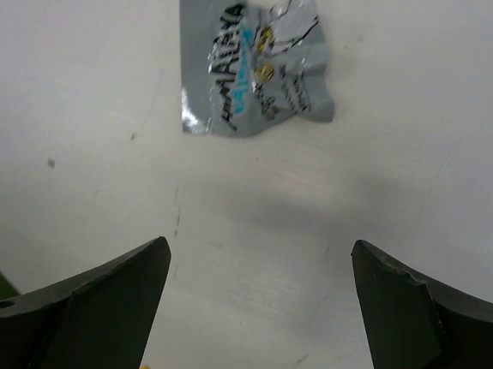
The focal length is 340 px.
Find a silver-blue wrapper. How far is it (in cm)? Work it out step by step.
Pixel: (253, 64)
Edge pixels: (181, 68), (325, 68)
Span in the image = 325 - 181 = 144 px
Actual span ~ 9.5 cm
Depth = focal length * actual span / span in the image = 340 * 9.5 / 144 = 22.4 cm
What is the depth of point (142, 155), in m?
0.235
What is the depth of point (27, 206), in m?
0.260
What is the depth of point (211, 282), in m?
0.235
